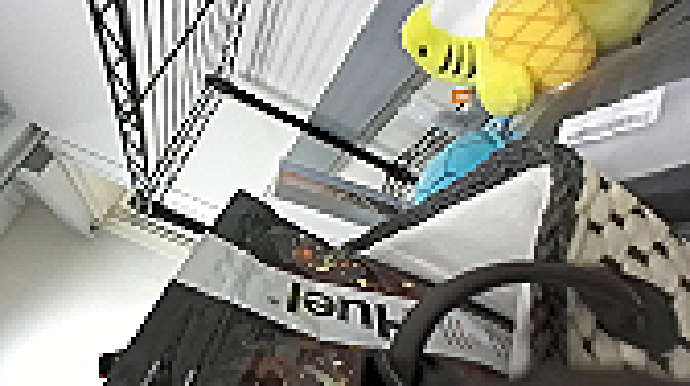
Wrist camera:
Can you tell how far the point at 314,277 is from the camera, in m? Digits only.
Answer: 0.242
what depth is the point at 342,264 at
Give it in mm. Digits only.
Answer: 262
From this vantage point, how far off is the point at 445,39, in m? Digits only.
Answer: 0.418
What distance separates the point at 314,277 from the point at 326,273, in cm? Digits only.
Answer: 1.1
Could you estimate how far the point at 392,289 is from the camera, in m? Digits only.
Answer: 0.256
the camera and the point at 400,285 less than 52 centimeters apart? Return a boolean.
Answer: true
